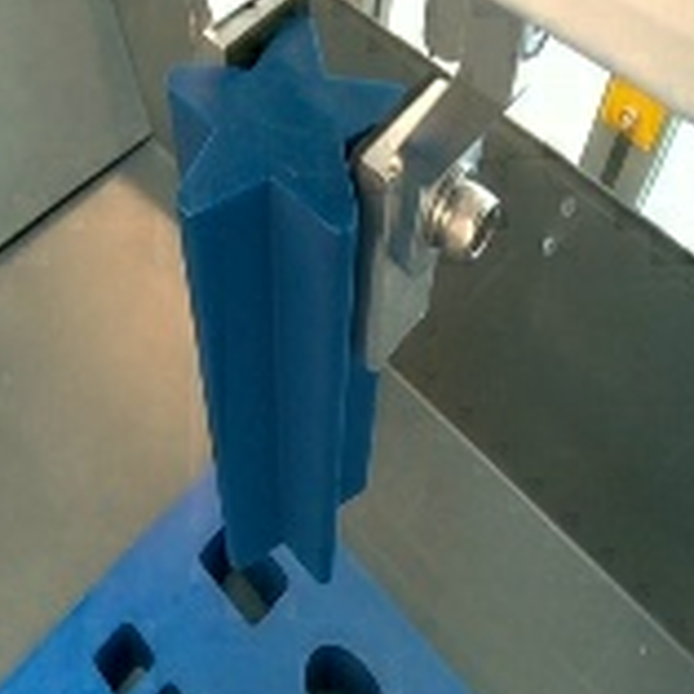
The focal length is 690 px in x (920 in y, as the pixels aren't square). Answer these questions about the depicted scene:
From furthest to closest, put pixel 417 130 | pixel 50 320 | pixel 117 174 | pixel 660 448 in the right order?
pixel 117 174
pixel 50 320
pixel 660 448
pixel 417 130

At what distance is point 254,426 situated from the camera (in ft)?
0.46

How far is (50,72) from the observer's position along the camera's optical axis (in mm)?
521

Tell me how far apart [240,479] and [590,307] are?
267 millimetres

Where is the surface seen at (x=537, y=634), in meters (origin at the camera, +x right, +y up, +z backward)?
(0.113, -0.129, -0.414)

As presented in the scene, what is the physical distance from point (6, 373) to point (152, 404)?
10.3 centimetres

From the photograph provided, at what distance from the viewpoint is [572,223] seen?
1.156 ft

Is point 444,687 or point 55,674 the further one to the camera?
point 444,687

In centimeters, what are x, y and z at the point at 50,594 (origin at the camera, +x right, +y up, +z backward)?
(-17.3, -10.9, -38.3)

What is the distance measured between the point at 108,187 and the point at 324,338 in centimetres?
48.3

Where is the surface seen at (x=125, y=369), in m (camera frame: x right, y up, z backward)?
(-0.154, -0.012, -0.469)

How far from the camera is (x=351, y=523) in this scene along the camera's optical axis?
17.08 inches

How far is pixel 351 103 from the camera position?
0.12 meters

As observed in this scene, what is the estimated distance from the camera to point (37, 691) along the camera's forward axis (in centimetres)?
30.8

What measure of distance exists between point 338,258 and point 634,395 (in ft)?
1.00

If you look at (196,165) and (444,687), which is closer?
(196,165)

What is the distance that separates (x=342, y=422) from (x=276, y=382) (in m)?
0.01

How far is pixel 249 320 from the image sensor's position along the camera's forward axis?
125mm

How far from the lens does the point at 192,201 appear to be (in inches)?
4.26

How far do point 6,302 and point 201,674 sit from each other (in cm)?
27.8

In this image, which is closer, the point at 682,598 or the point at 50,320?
the point at 682,598

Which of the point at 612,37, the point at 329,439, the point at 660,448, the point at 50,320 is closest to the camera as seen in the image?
the point at 612,37

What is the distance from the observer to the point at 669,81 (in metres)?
0.07
